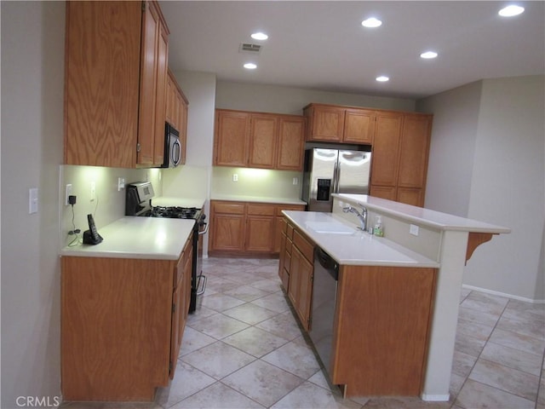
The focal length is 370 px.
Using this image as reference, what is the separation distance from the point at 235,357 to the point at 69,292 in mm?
1246

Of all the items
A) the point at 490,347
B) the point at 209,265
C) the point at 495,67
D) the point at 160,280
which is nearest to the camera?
the point at 160,280

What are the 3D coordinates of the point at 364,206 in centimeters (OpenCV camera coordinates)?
(80, 2, 321)

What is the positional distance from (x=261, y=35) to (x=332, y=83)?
2.06 m

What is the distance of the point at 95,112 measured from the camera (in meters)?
1.98

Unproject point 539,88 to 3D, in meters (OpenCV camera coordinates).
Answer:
(3.09, -1.35, 4.27)

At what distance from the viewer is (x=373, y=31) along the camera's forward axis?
329 centimetres

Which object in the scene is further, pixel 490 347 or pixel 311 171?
pixel 311 171

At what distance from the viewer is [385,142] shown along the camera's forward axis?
5.69m

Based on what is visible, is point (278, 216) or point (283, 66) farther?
point (278, 216)

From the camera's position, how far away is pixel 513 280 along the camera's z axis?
448 centimetres

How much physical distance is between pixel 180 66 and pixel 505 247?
469 cm

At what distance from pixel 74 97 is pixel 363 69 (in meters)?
3.55

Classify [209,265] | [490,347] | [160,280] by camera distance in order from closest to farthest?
[160,280] → [490,347] → [209,265]

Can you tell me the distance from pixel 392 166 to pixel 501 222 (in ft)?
5.78

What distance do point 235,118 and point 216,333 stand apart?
3345mm

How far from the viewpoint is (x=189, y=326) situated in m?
3.11

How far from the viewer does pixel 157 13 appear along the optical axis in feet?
7.55

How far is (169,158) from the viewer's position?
126 inches

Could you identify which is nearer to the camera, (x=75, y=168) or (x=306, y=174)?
(x=75, y=168)

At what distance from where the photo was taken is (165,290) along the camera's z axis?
6.75 ft

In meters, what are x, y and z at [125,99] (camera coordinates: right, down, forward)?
(-0.79, -0.57, 1.99)

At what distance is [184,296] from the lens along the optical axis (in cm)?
264
